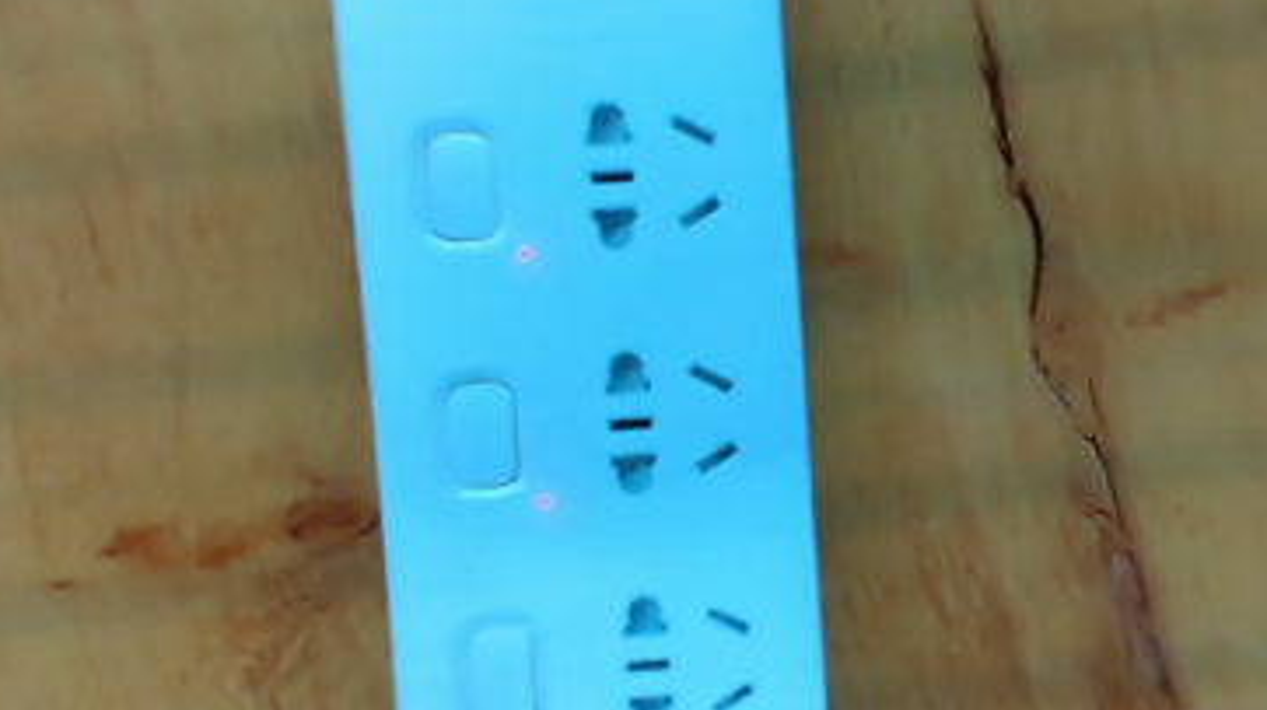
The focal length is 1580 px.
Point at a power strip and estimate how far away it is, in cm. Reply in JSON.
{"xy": [554, 5], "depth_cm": 26.5}
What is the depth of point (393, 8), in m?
0.263
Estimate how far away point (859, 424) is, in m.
0.303
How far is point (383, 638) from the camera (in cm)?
30.1
